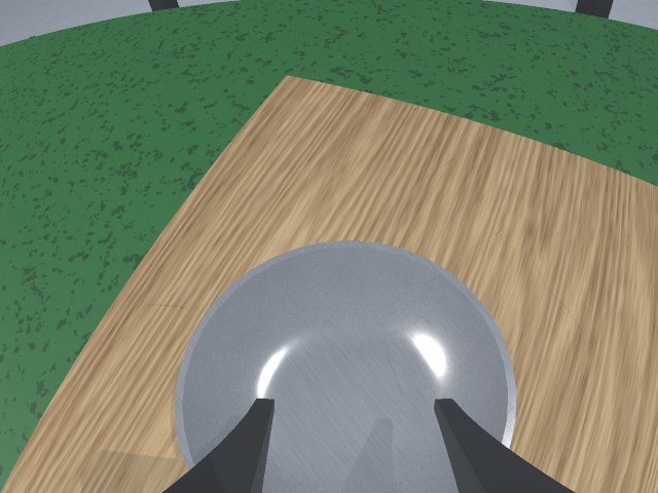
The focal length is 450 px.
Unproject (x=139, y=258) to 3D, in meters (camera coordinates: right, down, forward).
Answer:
(-0.097, 0.006, 0.218)

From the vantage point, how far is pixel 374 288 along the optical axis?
17.9 cm

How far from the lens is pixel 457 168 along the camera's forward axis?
0.745 ft

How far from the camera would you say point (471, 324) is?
158 millimetres

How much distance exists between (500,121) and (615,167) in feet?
0.239

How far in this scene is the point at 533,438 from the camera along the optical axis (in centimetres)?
15.4

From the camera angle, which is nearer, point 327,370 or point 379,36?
point 327,370

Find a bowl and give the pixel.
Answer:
(345, 369)

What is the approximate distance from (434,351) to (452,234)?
0.062m

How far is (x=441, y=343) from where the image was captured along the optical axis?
16.8 cm

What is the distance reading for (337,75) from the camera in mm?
278

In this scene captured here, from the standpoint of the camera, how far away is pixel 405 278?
0.568 ft

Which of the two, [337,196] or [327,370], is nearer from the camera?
[327,370]

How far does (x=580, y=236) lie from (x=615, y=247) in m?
0.020

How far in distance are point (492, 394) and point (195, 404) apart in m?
0.105

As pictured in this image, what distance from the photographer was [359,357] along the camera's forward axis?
17.6cm

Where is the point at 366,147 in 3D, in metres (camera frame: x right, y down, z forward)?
(0.020, -0.054, 0.241)
